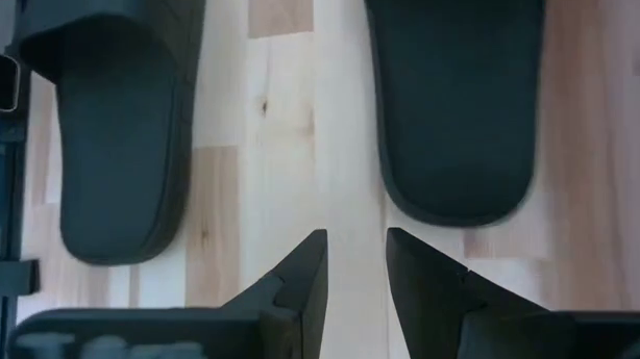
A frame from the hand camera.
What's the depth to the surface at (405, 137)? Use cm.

17.7 cm

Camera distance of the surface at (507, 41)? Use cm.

17.2 cm

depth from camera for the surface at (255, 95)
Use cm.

23.1 cm

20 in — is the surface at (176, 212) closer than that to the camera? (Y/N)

Y

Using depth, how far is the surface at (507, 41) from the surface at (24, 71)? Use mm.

339 mm

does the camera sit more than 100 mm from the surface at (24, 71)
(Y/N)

Y

